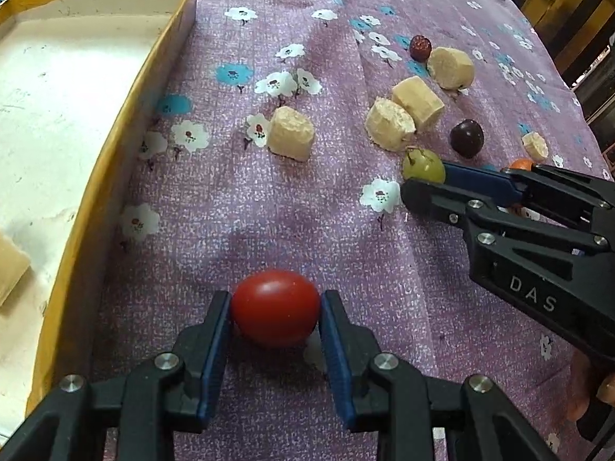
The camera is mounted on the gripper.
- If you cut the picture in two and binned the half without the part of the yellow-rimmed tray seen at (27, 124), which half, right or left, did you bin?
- Right.
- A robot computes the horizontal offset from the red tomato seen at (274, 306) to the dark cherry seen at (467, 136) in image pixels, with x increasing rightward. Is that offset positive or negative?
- Positive.
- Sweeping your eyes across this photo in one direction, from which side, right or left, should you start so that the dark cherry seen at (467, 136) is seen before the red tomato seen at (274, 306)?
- Right.
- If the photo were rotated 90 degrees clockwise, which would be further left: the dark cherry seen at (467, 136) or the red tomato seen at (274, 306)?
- The red tomato.
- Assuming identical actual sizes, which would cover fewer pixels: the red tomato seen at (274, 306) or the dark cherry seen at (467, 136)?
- The dark cherry.
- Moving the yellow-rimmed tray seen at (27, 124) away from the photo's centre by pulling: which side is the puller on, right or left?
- Left.
